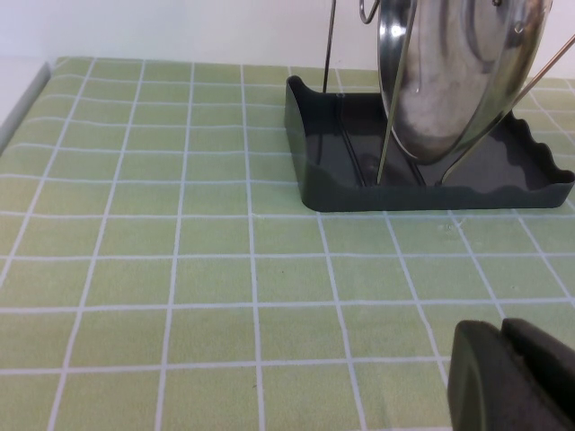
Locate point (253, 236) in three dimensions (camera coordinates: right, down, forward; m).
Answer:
(-0.021, 0.010, 0.371)

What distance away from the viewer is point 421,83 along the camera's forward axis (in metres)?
0.392

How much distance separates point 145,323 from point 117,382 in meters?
0.039

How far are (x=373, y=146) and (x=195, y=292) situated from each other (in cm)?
22.7

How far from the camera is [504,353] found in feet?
0.309

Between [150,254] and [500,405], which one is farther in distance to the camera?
[150,254]

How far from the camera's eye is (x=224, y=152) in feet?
1.484

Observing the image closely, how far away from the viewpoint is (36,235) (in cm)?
35.8

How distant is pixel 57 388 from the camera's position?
0.891 ft

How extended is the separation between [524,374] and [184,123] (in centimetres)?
43.3

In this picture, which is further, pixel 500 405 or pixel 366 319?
pixel 366 319

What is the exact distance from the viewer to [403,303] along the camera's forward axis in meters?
0.330

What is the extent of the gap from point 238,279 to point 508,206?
21.5cm

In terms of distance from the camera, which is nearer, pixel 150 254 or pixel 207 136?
pixel 150 254

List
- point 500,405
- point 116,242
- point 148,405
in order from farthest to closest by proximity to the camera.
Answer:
point 116,242, point 148,405, point 500,405

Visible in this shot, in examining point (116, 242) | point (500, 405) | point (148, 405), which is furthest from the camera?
point (116, 242)

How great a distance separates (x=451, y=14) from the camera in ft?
1.177

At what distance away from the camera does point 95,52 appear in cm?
57.4

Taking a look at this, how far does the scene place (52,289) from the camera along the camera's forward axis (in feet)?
1.058

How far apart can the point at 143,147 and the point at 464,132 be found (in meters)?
0.254

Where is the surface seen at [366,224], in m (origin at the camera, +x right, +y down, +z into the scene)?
(0.059, 0.001, 0.389)

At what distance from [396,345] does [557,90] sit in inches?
16.62

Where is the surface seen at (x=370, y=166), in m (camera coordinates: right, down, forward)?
(0.072, -0.047, 0.452)
